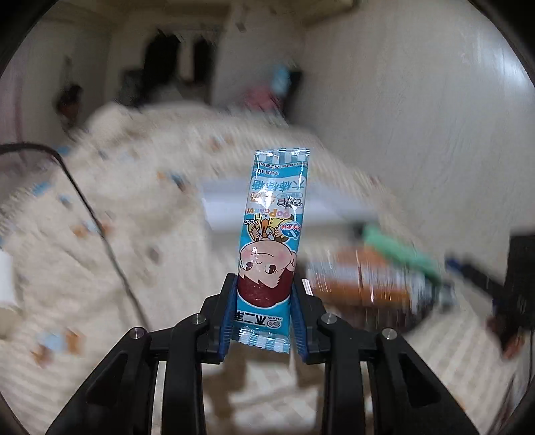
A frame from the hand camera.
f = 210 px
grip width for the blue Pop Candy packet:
34 mm
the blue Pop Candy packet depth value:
120 mm
